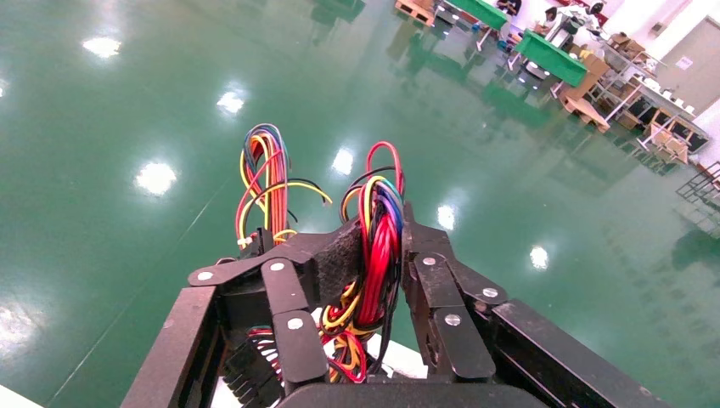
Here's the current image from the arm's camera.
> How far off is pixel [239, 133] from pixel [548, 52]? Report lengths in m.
3.97 m
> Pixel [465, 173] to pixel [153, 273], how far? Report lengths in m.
1.91 m
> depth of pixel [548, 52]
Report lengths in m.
4.27 m
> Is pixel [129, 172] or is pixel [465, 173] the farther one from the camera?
pixel [465, 173]
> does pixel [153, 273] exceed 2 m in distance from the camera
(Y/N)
N
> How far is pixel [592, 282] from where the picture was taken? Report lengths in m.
2.25 m
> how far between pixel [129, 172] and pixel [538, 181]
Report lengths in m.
2.66 m
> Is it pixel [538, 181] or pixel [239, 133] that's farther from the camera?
pixel [538, 181]
